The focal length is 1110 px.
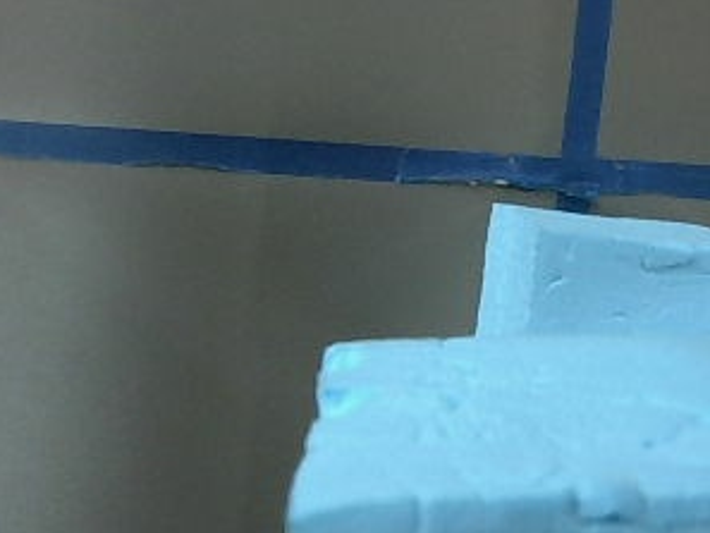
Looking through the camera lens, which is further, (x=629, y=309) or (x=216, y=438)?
(x=216, y=438)

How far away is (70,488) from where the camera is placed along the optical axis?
322 millimetres

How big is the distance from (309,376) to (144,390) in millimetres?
46

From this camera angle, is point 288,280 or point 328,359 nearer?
point 328,359

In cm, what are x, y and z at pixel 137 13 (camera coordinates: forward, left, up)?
(30.3, 5.9, 6.9)

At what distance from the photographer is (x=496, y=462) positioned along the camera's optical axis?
0.404 ft

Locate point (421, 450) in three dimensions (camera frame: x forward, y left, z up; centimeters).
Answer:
(12.6, -0.8, -2.0)

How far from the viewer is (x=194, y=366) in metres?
0.317

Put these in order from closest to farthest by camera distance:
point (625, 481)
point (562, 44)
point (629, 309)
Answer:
point (625, 481)
point (629, 309)
point (562, 44)

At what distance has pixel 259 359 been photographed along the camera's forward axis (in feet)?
1.041

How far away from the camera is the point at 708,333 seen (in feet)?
0.841

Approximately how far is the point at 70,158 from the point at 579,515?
0.223 meters

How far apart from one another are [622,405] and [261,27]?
0.650ft

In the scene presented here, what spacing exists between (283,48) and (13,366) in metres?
0.114

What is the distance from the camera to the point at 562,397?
13.5 centimetres

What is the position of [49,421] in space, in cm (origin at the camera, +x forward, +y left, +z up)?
(31.9, 8.4, -4.2)

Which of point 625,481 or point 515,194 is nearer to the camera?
point 625,481

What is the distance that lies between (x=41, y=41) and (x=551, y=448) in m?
0.223

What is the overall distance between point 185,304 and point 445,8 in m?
0.110

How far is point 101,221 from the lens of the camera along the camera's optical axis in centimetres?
31.1

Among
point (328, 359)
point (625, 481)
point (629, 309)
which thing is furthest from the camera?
point (629, 309)

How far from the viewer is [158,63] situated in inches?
12.01

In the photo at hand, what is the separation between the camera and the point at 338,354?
0.485 feet
